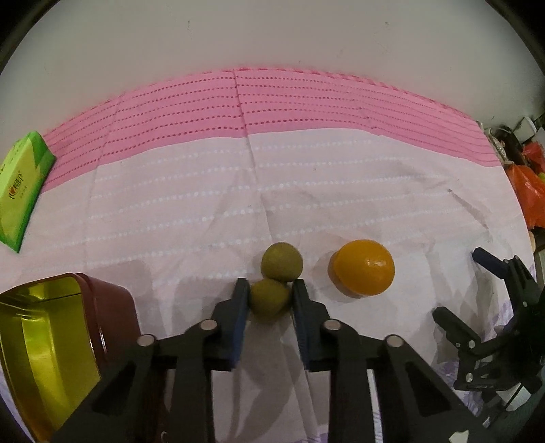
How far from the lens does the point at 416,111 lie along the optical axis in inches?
9.33

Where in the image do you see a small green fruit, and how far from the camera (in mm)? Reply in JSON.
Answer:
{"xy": [269, 299], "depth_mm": 103}

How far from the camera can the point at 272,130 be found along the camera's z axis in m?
0.174

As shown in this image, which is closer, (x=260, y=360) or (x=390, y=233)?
(x=260, y=360)

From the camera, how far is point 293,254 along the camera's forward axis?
0.114 metres

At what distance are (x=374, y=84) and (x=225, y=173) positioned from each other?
0.293 meters

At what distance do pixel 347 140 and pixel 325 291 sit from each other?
0.138m

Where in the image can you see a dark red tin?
(68,341)

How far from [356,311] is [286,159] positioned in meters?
0.126

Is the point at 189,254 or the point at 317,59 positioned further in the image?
the point at 317,59

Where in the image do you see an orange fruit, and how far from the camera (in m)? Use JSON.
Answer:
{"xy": [363, 268], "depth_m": 0.107}

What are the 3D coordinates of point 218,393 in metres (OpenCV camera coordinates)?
(-0.032, 0.097, 0.096)

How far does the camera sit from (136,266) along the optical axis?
0.120 metres

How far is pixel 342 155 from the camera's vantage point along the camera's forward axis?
0.556ft

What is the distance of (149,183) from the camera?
0.472 ft

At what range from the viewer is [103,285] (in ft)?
0.282

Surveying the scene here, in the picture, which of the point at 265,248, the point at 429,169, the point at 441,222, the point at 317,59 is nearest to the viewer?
the point at 265,248

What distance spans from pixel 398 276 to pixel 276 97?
21.4cm

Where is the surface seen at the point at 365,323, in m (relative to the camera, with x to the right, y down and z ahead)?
(0.063, 0.061, 0.121)

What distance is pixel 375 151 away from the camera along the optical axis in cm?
17.5

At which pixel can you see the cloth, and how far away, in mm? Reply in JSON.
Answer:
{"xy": [204, 204], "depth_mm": 141}
